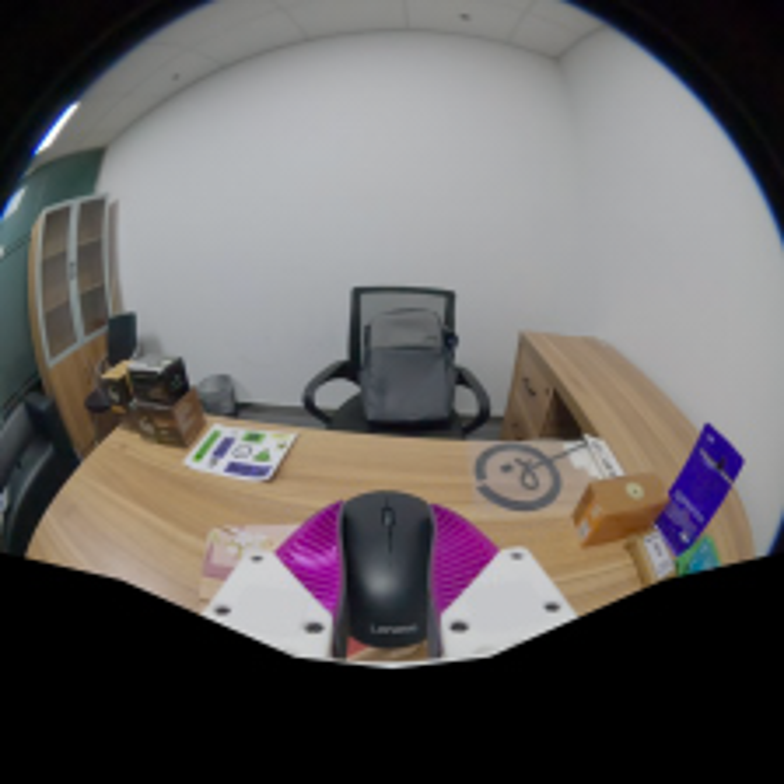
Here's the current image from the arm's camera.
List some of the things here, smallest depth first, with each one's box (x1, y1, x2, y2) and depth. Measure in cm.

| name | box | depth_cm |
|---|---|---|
| brown cardboard box | [574, 472, 668, 546] | 30.3 |
| black and brown box | [130, 354, 189, 406] | 43.4 |
| brown cardboard box | [133, 388, 206, 444] | 49.4 |
| gray backpack | [360, 308, 458, 427] | 107.0 |
| black office chair | [304, 287, 490, 438] | 119.3 |
| gray trash bin | [196, 374, 238, 416] | 177.8 |

